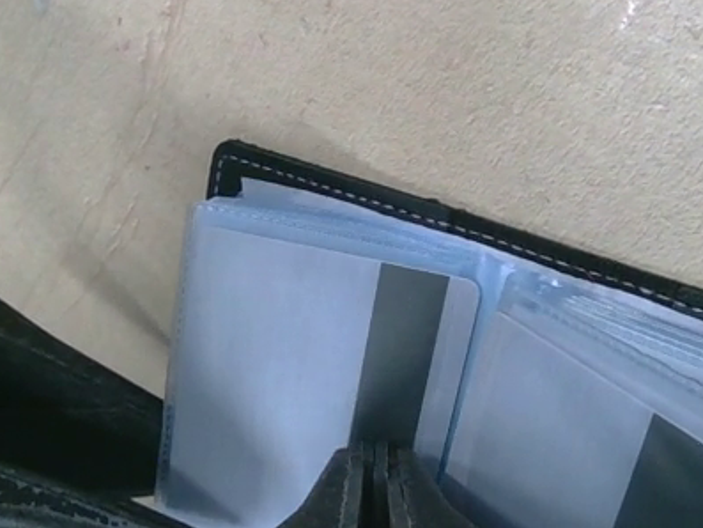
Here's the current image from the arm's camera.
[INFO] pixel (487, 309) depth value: 13.4 centimetres
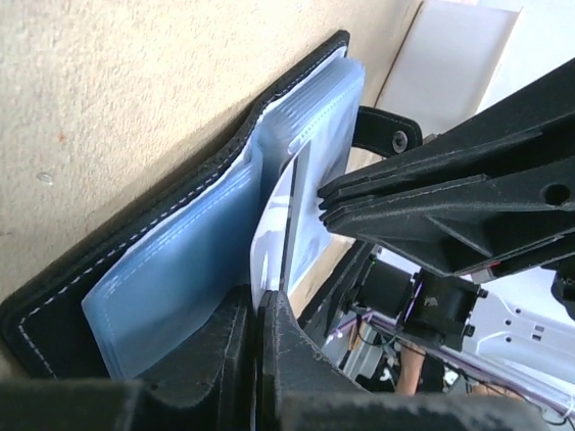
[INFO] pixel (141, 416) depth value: 3.5 centimetres
